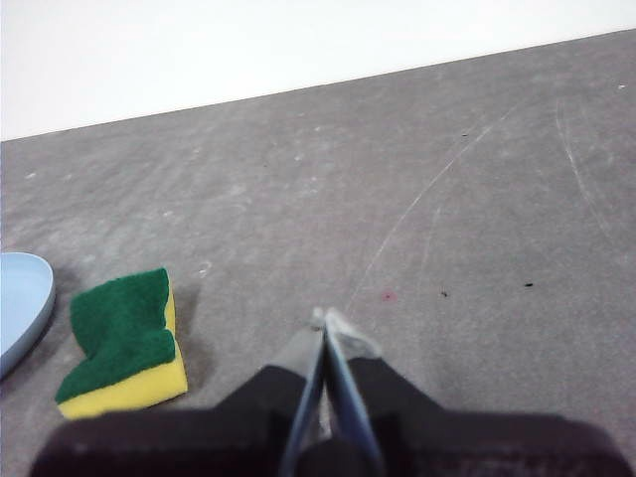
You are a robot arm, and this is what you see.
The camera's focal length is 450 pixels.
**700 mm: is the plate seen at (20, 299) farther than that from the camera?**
no

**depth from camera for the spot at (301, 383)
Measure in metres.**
0.088 m

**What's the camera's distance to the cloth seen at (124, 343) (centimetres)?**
26.7 cm

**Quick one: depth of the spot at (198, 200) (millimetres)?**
485 mm

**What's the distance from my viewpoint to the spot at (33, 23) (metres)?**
0.728 m

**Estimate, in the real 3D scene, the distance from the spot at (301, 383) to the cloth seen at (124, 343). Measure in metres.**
0.215 m

